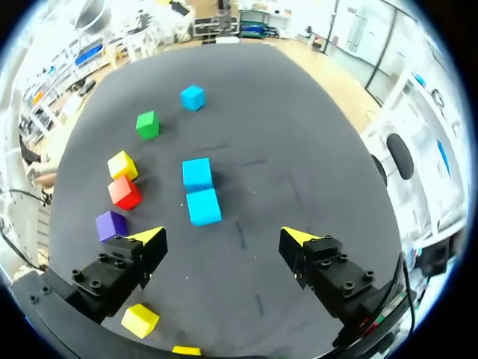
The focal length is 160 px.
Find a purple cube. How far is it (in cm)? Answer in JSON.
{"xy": [110, 224], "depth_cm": 13.6}
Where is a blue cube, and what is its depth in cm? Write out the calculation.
Location: (205, 212)
Opposite edges: (189, 210), (218, 204)
Size in pixels = √((218 − 189)² + (210 − 204)²) = 30 px
Real size ≈ 3.0 cm
Depth = focal length × real size / size in pixels = 160 × 3.0 / 30 = 16.0 cm
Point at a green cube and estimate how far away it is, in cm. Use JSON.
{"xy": [148, 123], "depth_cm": 20.4}
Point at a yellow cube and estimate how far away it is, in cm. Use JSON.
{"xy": [120, 164], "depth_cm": 17.1}
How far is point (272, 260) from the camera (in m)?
0.153
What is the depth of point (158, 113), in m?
0.254
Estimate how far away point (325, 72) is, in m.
1.922
